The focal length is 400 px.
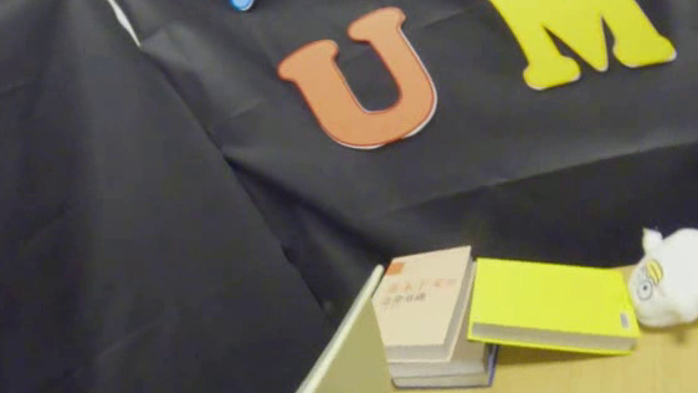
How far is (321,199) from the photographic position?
959mm

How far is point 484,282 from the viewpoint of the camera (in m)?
0.590

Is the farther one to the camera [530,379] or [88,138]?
[88,138]

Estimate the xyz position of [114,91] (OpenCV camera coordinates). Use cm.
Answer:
(-55.0, -33.4, 84.7)

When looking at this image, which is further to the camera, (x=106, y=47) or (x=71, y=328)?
(x=106, y=47)

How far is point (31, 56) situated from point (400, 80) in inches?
34.58

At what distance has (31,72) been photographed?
70.9 cm

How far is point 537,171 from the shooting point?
2.458 feet

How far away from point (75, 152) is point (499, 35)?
94.2 cm

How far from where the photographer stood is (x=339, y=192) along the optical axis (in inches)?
37.13

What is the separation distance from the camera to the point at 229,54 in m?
0.930

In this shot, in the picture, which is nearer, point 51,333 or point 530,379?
point 530,379

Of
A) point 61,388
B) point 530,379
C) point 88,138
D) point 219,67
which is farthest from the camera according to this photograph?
point 219,67

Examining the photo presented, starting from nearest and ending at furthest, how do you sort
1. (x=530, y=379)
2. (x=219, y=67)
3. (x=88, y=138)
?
1. (x=530, y=379)
2. (x=88, y=138)
3. (x=219, y=67)

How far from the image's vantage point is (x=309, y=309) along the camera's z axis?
1.010 m

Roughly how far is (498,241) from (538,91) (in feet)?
1.232

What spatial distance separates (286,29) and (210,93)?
0.902ft

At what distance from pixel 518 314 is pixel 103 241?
0.813 m

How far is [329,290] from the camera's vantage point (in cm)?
104.5

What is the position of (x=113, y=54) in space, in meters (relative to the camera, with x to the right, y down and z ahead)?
(-0.574, -0.474, 0.869)

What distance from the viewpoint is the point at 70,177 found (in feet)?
2.394

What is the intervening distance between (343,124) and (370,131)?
0.065 m

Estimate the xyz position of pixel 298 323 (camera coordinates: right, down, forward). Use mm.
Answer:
(-123, 374, 977)
